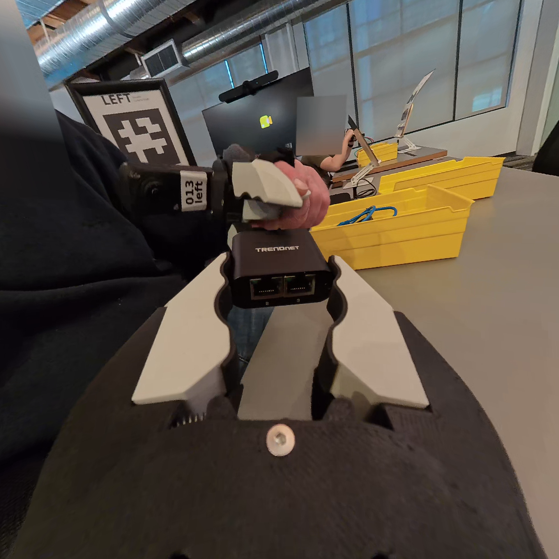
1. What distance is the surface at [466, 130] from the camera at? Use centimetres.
I'd say 395.4 cm.
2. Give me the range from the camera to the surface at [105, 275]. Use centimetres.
28.0 cm from the camera.
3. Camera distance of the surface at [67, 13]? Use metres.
It's 2.939 m away.
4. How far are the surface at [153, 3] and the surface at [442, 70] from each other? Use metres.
Roughly 4.143 m in a straight line.
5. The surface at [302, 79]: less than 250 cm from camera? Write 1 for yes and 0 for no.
0
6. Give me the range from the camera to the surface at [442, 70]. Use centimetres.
373.1 cm from the camera.
